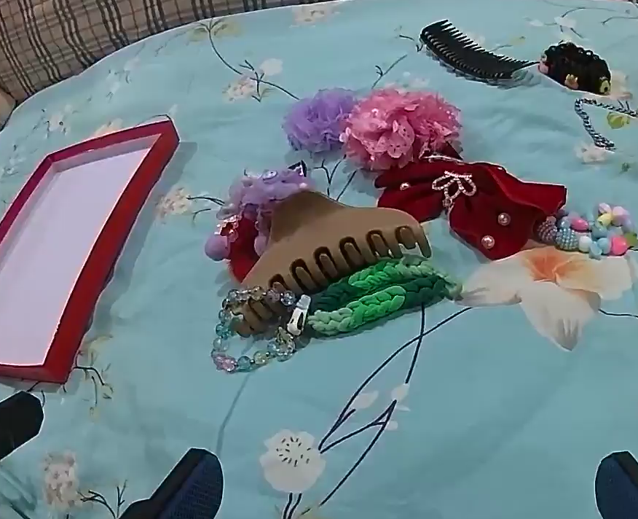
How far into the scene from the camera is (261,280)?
25.7cm

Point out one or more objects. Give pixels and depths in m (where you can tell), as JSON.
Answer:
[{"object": "pastel bead bracelet", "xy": [598, 232]}, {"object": "black clip", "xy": [576, 68], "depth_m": 0.335}, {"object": "black comb", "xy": [470, 47], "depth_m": 0.403}, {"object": "glass bead bracelet", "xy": [252, 334]}, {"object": "red velvet bow", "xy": [474, 207], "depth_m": 0.261}]

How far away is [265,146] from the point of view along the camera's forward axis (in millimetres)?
429

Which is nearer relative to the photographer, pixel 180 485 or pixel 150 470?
pixel 180 485

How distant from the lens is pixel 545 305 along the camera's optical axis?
0.198 m

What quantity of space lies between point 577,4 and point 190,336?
571 mm

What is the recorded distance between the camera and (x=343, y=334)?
0.232 meters

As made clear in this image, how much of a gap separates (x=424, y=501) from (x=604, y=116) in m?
0.330

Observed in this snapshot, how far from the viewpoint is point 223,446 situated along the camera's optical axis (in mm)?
209

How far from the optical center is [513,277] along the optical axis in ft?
0.744

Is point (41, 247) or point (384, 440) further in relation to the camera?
point (41, 247)

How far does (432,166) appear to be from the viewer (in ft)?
0.942

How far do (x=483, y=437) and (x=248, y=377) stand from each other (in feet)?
0.419

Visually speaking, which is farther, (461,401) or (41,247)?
(41,247)

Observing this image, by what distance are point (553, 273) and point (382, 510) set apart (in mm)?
155

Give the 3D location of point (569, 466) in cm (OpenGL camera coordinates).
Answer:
(9.7, -8.1, -14.3)

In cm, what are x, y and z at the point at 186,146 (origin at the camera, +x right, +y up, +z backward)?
(-14.6, 12.4, -46.3)

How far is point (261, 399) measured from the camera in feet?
0.725
